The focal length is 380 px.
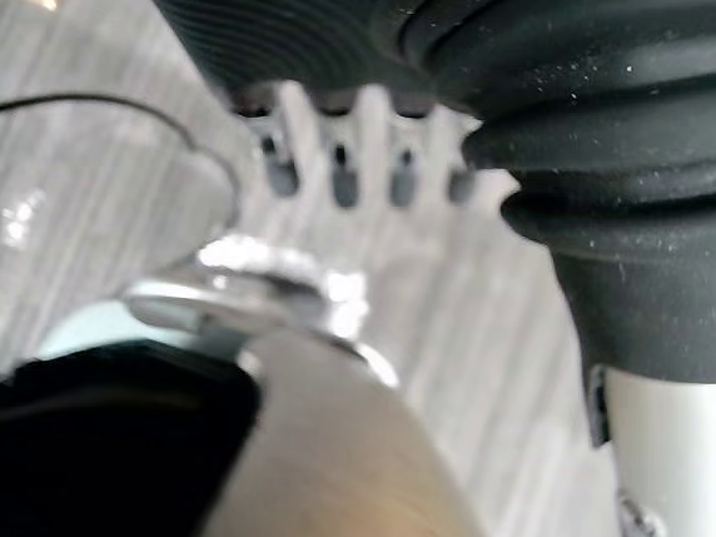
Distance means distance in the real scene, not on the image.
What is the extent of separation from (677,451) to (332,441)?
8.1 centimetres

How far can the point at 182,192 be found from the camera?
0.522 meters

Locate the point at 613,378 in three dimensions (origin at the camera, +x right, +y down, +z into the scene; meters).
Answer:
(0.047, 0.020, 0.069)

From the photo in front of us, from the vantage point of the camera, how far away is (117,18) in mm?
505

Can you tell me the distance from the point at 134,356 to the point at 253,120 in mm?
106

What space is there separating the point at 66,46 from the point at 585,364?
66.8cm

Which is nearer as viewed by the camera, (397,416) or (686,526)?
(686,526)

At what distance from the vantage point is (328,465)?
103 millimetres

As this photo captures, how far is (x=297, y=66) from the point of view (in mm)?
84

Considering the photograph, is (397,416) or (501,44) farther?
(397,416)

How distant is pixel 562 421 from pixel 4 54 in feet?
3.287

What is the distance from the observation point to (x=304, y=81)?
0.090m

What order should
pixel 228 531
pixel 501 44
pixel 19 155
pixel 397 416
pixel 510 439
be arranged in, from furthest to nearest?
pixel 510 439 > pixel 19 155 > pixel 397 416 > pixel 228 531 > pixel 501 44

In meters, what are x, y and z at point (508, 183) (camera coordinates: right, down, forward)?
(0.249, -0.140, 0.627)

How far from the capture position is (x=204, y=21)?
0.074 m

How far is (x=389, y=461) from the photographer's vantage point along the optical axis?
0.113 m

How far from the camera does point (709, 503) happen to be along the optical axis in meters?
0.062

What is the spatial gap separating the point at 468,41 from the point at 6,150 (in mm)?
638

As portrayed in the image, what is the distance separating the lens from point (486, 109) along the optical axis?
62 mm

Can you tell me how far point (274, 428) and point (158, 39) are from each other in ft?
1.925

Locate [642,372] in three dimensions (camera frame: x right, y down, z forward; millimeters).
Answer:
(47, 17, 62)

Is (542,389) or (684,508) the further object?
(542,389)

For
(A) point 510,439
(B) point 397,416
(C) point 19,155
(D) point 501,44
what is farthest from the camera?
(A) point 510,439
